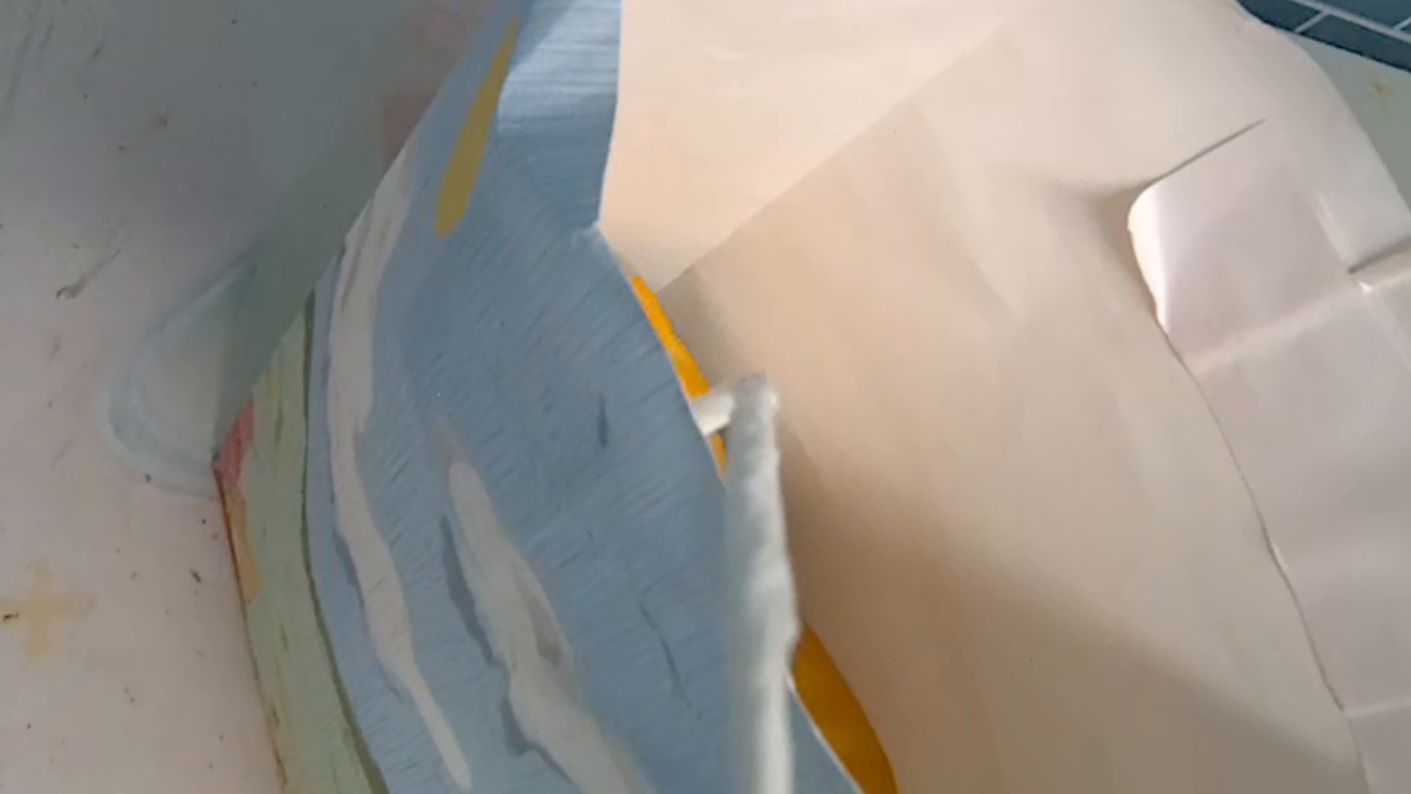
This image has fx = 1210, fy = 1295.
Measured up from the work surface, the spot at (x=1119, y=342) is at 22 centimetres.
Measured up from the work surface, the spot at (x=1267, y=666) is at 22 centimetres.
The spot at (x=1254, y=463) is 23 centimetres above the work surface.
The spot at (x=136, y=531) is 0 centimetres above the work surface.
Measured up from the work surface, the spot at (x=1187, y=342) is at 23 centimetres.
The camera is 37 centimetres above the work surface.
